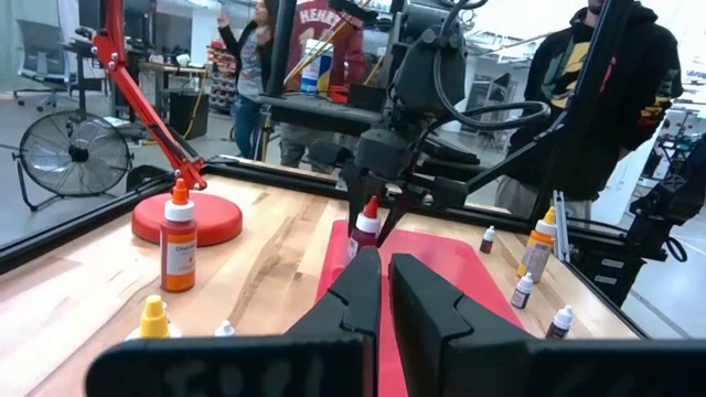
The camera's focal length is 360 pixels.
Prompt: you're the gripper. is the orange bottle seen at <178, 236> less than 800 millimetres from your fingertips? Write 1 for yes and 0 for no.
Response: 1

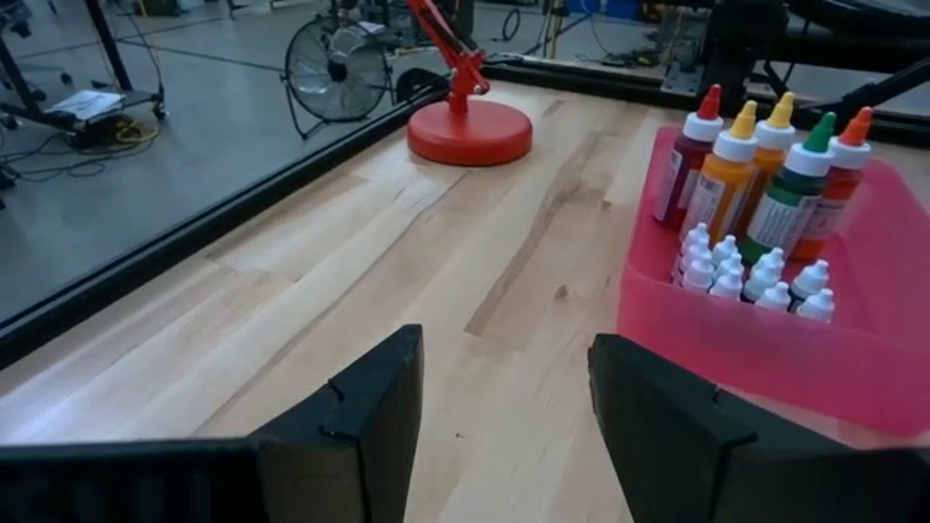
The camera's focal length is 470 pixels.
Prompt: you're the gripper. is the small bottle seen at <702, 130> less than 900 millimetres from your fingertips? Write 1 for yes and 0 for no.
Response: 1

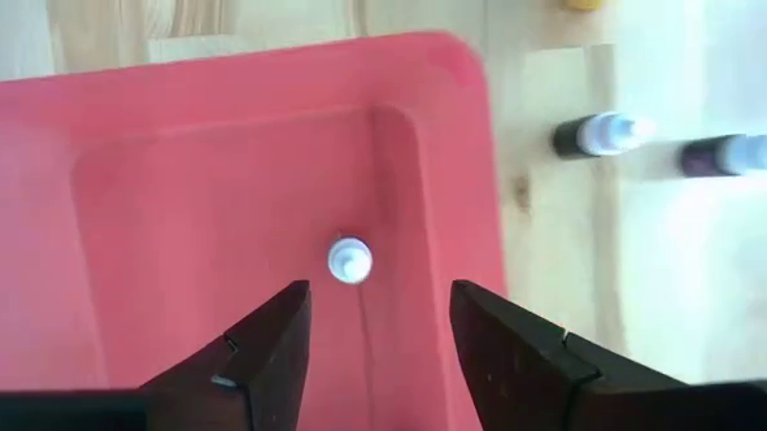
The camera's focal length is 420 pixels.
Prompt: you're the gripper. is the small bottle seen at <609, 134> less than 200 millimetres from your fingertips? Write 1 for yes and 0 for no.
Response: 1

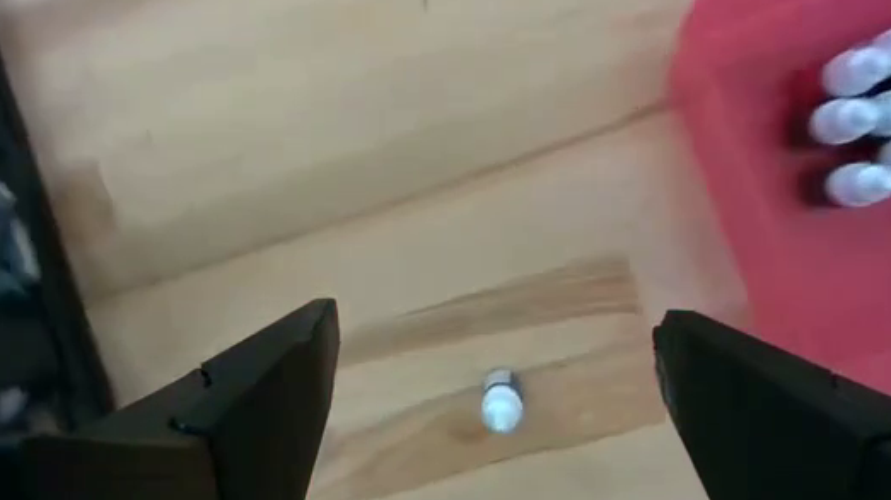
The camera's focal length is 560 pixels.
Prompt: you're the gripper. is the white cap seen at <862, 183> less than 100 millimetres from your fingertips? Write 1 for yes and 0 for no.
Response: 0

